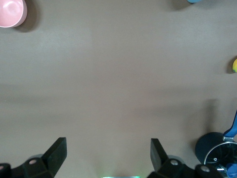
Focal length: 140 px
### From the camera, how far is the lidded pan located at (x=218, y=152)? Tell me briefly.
Roughly 23in from the viewpoint.

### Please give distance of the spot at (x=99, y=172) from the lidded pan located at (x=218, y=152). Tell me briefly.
Around 20in, point to point.

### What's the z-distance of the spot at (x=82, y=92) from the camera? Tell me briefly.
Roughly 22in.

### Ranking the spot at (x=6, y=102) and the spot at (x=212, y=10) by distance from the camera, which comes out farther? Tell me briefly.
The spot at (x=6, y=102) is deeper.

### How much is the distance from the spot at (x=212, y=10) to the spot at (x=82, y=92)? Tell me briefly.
Straight line: 22in.

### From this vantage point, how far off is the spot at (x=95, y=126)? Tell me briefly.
24in.

